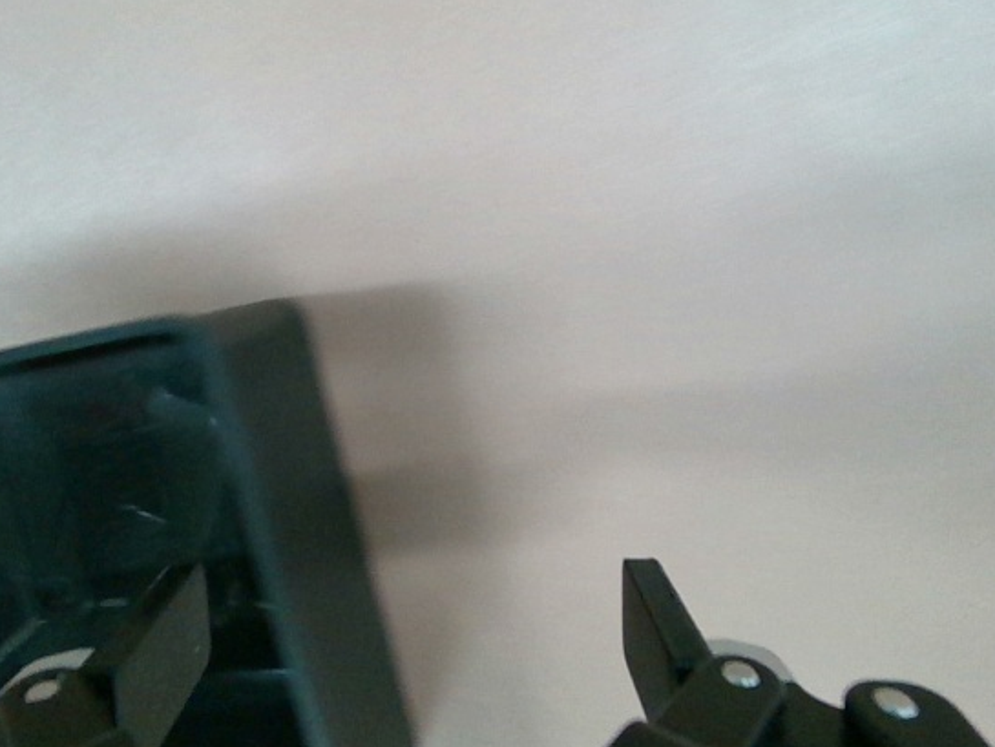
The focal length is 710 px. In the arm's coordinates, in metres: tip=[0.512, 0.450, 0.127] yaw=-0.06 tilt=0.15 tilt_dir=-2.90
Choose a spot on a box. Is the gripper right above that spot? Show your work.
Box: pixel (285, 461)
Where the gripper would land: (478, 415)
Gap right in the picture ≈ -0.056 m
Gap up in the picture ≈ 0.002 m
Picture right, in the arm's axes = (cos(yaw), sin(yaw)) = (cos(-0.06), sin(-0.06)) = (0.998, -0.060)
Picture up, in the arm's axes = (-sin(yaw), cos(yaw)) = (0.060, 0.998)
Move = gap right × picture right + gap up × picture up = -0.056 × (0.998, -0.060) + 0.002 × (0.060, 0.998) = (-0.056, 0.005) m
Goal = tip + move = (0.512, 0.450) + (-0.056, 0.005) = (0.456, 0.455) m
Distance to move = √((-0.056)² + 0.005²) = 0.056 m
Lined up (within 0.02 m)? 0.056 ≥ 0.02, so no
